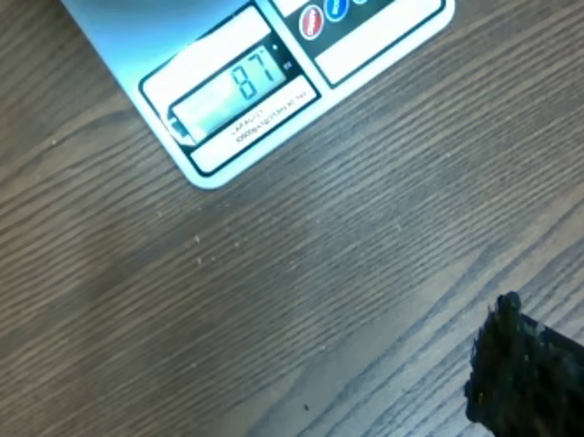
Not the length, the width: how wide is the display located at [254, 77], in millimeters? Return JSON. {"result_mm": 21}
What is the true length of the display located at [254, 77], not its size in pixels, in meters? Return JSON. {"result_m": 0.052}
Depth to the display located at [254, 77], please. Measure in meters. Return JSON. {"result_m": 0.267}
